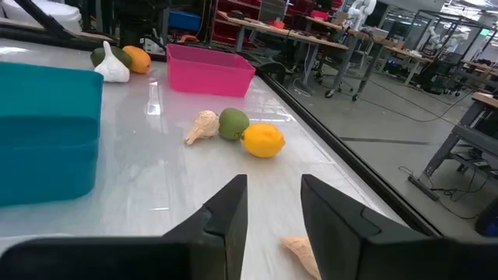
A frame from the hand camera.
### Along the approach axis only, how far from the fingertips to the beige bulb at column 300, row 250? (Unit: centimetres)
Looks like 9.1cm.

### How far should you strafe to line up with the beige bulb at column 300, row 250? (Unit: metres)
Should be 0.036m right.

